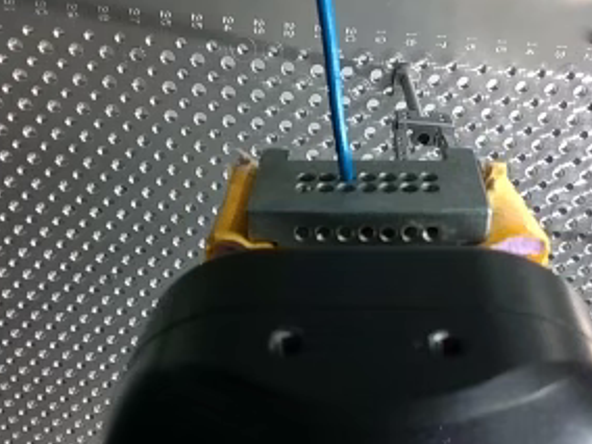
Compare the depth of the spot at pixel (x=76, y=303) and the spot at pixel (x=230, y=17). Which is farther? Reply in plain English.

That's the spot at pixel (x=76, y=303).

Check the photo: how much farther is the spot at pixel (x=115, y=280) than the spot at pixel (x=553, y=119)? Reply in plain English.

Close to 3.5 in.

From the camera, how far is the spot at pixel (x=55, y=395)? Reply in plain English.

That's 22.8 in.

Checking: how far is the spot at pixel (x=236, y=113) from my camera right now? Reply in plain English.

The depth is 17.5 in.

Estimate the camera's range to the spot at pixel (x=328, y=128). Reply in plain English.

Close to 17.5 in.

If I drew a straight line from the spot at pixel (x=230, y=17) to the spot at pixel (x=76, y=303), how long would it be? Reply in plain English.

Somewhere around 10.6 in.

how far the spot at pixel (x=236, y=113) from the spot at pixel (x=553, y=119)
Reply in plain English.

About 8.7 in, straight-line.

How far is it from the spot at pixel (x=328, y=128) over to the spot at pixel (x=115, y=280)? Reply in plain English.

8.5 in

